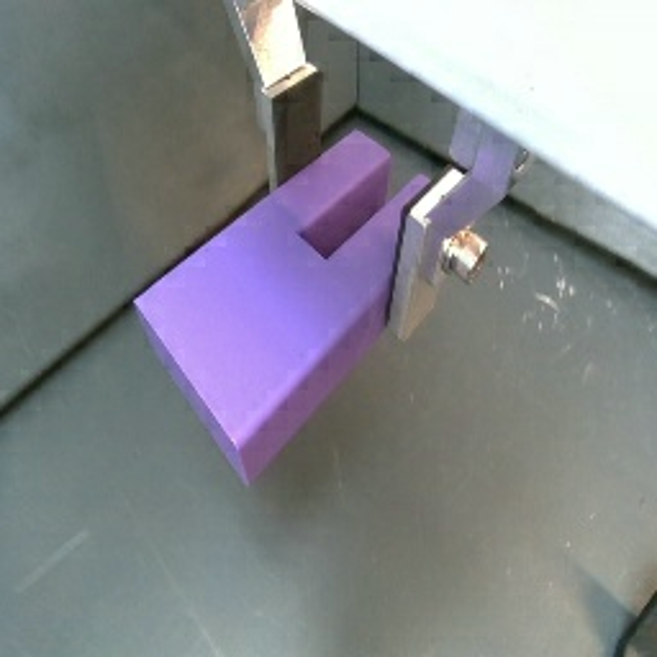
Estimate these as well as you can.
From the lens, the spot at [422, 393] is about 20 cm away.
From the lens, the spot at [109, 422] is about 20 cm away.
From the lens, the spot at [232, 524] is about 17 cm away.
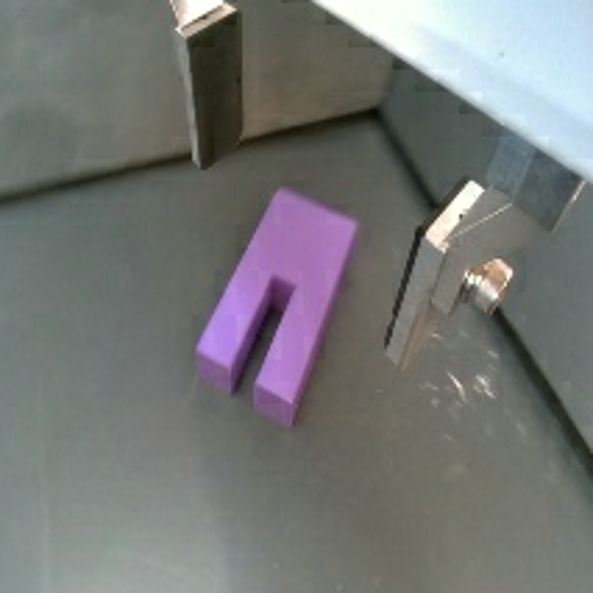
From the lens, the spot at [591, 146] is about 6 cm away.
From the lens, the spot at [366, 574] is about 19 cm away.
From the lens, the spot at [399, 165] is about 32 cm away.
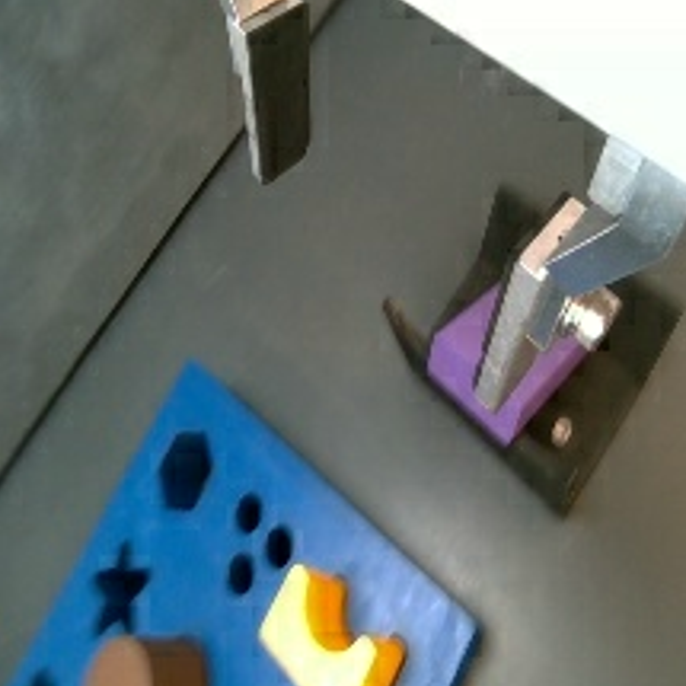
From the lens, the spot at [193, 180] is about 47 cm away.
From the lens, the spot at [301, 228] is about 42 cm away.
From the lens, the spot at [68, 113] is about 43 cm away.
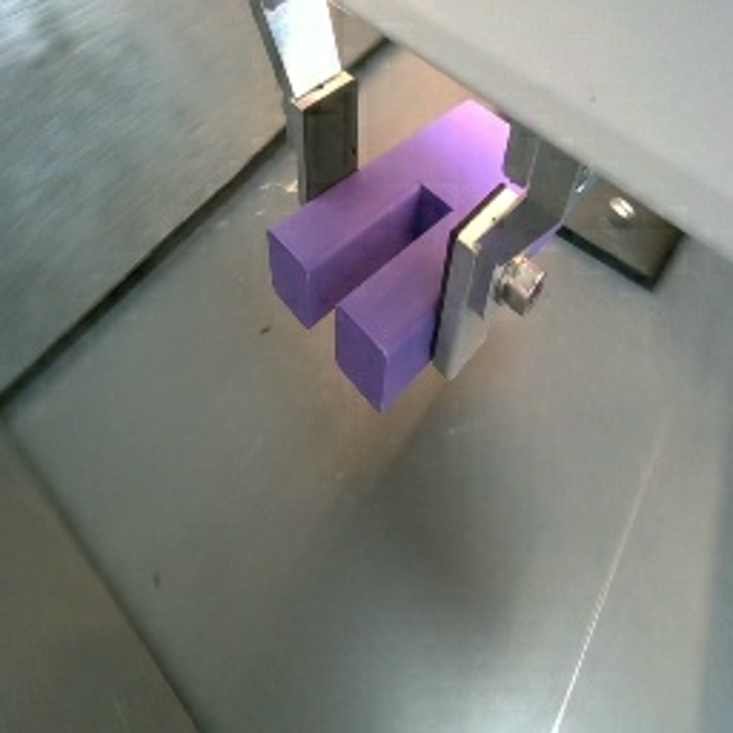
From the lens, the spot at [654, 50] is about 5 cm away.
From the lens, the spot at [511, 107] is about 7 cm away.
From the lens, the spot at [665, 347] is about 22 cm away.
